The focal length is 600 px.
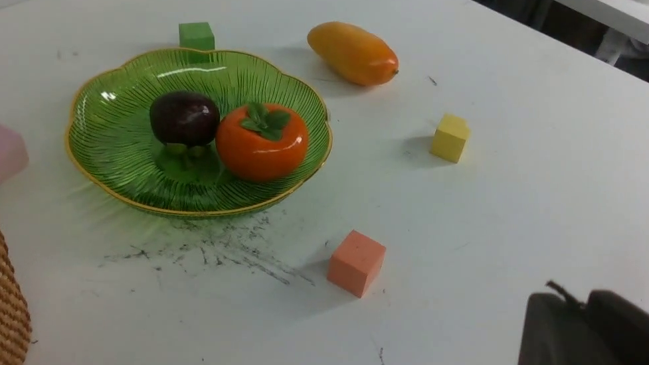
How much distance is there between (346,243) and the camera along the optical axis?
52.5cm

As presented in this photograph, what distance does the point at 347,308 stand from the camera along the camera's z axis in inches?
20.49

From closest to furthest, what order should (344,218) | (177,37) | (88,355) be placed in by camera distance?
(88,355) → (344,218) → (177,37)

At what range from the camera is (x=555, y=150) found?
2.437ft

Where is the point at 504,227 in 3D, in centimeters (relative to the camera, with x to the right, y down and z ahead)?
(18.9, 4.7, 62.7)

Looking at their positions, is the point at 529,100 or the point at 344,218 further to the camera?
the point at 529,100

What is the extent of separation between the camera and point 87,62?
0.72 m

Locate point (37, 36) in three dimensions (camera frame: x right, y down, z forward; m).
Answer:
(-0.346, -0.176, 0.740)

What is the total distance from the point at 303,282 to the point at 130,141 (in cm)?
23.4

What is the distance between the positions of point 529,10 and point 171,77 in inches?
35.69

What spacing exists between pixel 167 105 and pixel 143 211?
0.10 meters

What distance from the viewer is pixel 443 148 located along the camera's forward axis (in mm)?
677

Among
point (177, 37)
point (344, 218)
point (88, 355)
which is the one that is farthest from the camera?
point (177, 37)

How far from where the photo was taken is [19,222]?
53.0 cm

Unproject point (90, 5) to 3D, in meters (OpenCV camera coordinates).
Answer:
(-0.311, -0.235, 0.812)

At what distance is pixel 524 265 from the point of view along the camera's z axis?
591 millimetres

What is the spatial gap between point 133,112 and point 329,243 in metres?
0.25

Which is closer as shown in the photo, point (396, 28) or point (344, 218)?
point (344, 218)

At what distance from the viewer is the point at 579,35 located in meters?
1.23

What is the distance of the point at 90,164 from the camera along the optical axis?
0.56m

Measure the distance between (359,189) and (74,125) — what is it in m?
0.28

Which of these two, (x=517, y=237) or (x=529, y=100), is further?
(x=529, y=100)

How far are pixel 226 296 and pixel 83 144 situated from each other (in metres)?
0.20
